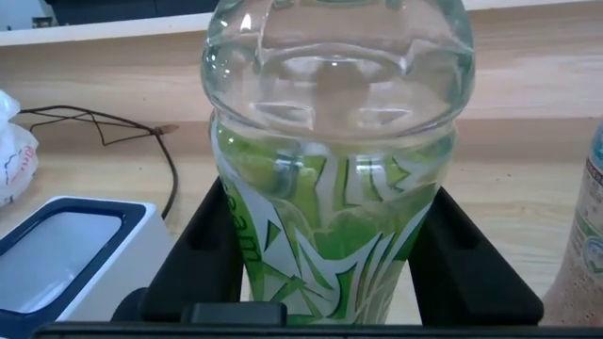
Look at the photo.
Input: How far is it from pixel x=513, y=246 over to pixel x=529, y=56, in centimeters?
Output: Measured in 3D, the distance from pixel x=513, y=246 to pixel x=529, y=56 is 29.2 centimetres.
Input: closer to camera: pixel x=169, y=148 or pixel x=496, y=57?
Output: When pixel x=169, y=148 and pixel x=496, y=57 are compared by distance to the camera, the closer is pixel x=496, y=57.
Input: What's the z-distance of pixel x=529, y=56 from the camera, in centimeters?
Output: The scene depth at pixel x=529, y=56 is 40.8 centimetres.
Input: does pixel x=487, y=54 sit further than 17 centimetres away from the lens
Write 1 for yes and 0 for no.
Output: 1
